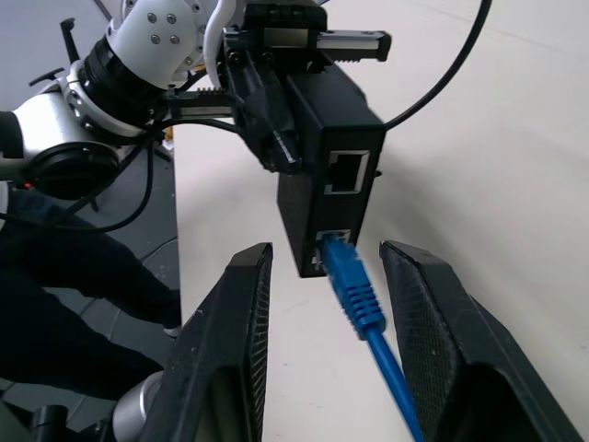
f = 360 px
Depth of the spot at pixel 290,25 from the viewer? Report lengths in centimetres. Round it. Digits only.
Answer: 14
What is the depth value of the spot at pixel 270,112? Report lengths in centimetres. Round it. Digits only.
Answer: 12
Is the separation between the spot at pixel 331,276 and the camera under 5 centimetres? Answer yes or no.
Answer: no
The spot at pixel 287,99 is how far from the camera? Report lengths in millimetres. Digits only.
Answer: 121
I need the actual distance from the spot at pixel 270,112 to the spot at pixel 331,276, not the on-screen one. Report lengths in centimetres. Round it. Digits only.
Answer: 6
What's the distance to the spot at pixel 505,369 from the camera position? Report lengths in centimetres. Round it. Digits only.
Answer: 6
